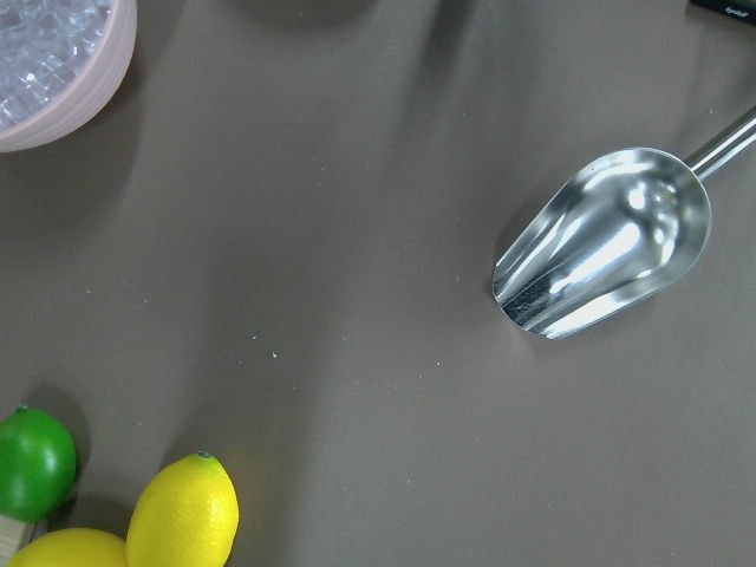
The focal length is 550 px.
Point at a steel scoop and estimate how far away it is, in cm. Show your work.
Pixel: (623, 230)
Edges: (602, 158), (667, 286)
Span in pixels = √((667 − 602)² + (286 − 158)²) = 144 px
Real span ≈ 9.8 cm
Depth = focal length × real span ÷ span in pixels = 550 × 9.8 ÷ 144 = 37.4 cm
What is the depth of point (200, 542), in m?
0.34
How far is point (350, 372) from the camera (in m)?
0.39
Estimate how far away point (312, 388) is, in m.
0.39
